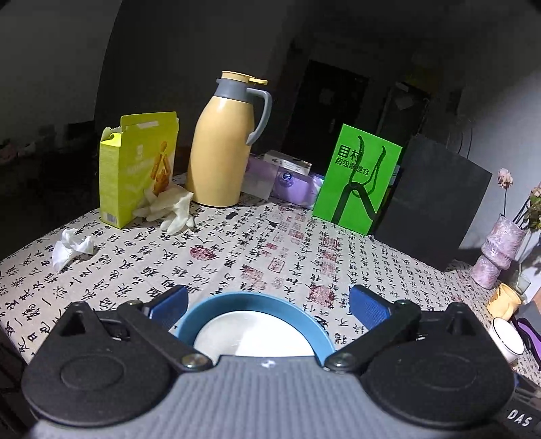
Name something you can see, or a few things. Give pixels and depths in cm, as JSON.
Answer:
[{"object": "green bag", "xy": [355, 179], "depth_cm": 68.0}, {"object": "yellow thermos", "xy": [227, 152], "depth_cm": 55.7}, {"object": "tissue", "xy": [71, 248], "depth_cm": 30.8}, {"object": "black bag", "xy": [433, 209], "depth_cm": 62.2}, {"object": "white dish", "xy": [254, 336], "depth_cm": 25.0}, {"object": "yellow box", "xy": [135, 172], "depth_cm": 42.2}]

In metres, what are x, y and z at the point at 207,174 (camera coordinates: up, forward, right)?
(0.119, 0.576, -0.145)

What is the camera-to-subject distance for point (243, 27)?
2.308 metres

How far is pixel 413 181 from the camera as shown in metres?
0.631

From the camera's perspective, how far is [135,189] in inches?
17.15

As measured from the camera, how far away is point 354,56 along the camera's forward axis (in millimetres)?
3471

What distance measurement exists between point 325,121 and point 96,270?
4.407m

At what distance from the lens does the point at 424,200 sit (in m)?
0.629

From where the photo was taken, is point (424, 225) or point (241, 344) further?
point (424, 225)

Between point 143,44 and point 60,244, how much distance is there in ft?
9.578

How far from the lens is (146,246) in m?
0.407

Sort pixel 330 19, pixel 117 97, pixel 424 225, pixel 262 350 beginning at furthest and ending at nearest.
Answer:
1. pixel 330 19
2. pixel 117 97
3. pixel 424 225
4. pixel 262 350

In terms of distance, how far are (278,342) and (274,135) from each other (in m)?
4.054

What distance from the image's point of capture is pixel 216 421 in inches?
1.61

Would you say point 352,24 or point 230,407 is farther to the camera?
point 352,24

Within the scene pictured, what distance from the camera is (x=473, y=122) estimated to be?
1.476 m

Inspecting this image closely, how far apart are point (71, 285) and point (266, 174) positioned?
0.597 meters

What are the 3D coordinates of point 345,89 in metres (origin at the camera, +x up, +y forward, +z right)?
(2.360, 3.807, 1.326)
